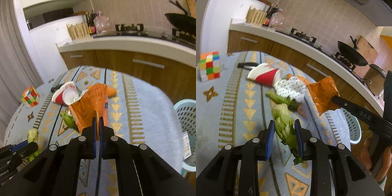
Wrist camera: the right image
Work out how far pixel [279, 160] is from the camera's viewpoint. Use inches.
Depth: 5.3 inches.
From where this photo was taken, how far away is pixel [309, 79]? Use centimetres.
38.6 centimetres.
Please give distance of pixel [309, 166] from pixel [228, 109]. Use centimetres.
Around 19.7 centimetres.
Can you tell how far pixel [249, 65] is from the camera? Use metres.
0.250 metres.
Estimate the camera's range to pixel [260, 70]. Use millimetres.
Approximately 229 millimetres.
